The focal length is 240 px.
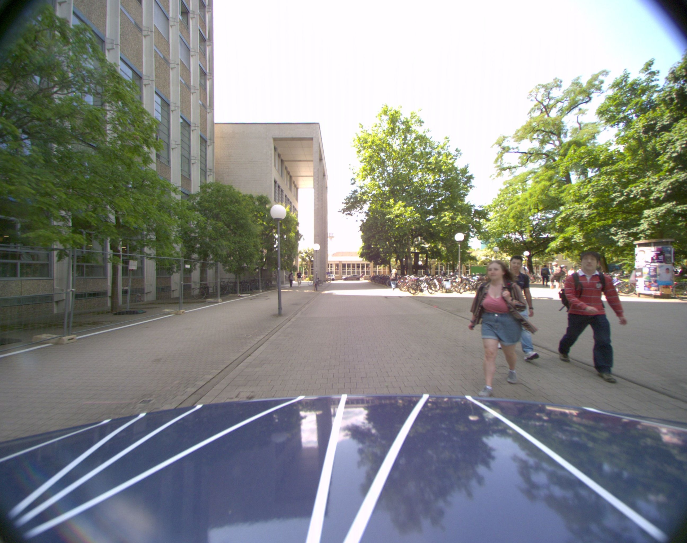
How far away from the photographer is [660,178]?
11.6 meters

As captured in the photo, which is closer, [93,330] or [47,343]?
[47,343]

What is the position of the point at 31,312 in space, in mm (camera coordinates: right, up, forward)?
(-14374, -1744, 11083)

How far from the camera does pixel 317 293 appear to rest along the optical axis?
750 inches

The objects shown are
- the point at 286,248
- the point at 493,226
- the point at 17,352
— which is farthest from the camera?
the point at 493,226

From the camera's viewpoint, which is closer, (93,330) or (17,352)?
(17,352)

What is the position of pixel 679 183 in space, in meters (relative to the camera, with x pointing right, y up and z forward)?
(14.85, 4.01, 10.70)

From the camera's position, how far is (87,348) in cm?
521

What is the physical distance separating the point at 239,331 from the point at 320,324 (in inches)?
95.0

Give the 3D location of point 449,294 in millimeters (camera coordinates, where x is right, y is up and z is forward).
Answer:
(6659, -1294, 15342)

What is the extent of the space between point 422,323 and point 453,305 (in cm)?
424

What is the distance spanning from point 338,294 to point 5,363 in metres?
14.8

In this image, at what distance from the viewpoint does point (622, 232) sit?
13.0 m

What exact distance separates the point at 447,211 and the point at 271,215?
20788 millimetres

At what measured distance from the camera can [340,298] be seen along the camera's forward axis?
1541 cm

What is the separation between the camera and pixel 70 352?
16.3 ft

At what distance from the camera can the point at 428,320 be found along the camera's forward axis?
311 inches

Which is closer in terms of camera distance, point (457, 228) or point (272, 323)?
point (272, 323)

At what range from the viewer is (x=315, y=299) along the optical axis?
1496 cm

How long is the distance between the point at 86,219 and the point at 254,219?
1329 cm

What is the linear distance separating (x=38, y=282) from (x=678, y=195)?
97.7 feet

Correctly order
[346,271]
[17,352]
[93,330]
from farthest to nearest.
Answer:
1. [346,271]
2. [93,330]
3. [17,352]

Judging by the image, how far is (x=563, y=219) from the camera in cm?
1451
